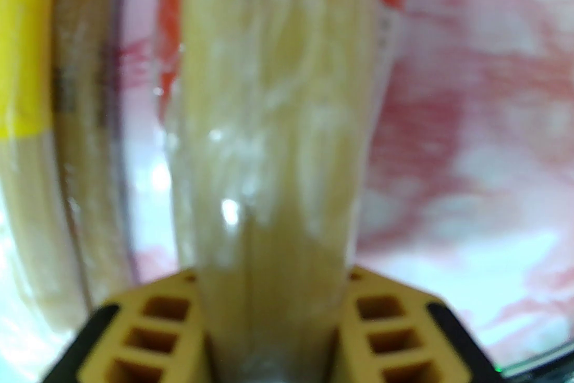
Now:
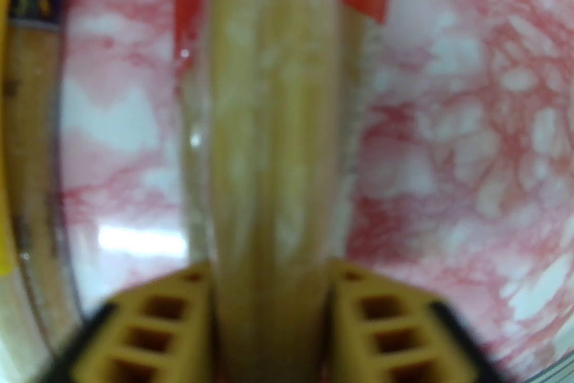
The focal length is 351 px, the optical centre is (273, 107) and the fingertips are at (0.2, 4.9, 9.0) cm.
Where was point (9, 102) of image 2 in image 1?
out of view
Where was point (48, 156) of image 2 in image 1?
out of view
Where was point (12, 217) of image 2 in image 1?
[53, 68]
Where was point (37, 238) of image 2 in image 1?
[82, 102]
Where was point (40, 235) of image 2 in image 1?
[87, 98]
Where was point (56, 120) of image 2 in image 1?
out of view
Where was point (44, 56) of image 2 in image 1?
out of view
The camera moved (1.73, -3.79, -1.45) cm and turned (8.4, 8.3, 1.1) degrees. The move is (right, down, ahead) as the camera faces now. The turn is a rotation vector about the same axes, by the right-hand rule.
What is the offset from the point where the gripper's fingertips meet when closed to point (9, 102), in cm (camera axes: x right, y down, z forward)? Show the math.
In image 1: out of view, so can't triangulate
Estimated depth ≈ 9.3 cm
Right of the camera ≈ -9.1 cm
Down from the camera ≈ -0.2 cm
From the fingertips = (right, down, depth) - fingertips = (-9.1, -0.2, 9.3) - (0.2, 4.9, 9.0) = (-9.3, -5.1, 0.3) cm
Between the fingers? no
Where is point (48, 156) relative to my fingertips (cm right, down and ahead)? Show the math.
In image 1: out of view, so can't triangulate
Estimated depth ≈ 11.0 cm
Right of the camera ≈ -8.5 cm
Down from the camera ≈ 1.9 cm
From the fingertips = (right, down, depth) - fingertips = (-8.5, 1.9, 11.0) - (0.2, 4.9, 9.0) = (-8.7, -3.0, 2.0) cm
Between the fingers? no
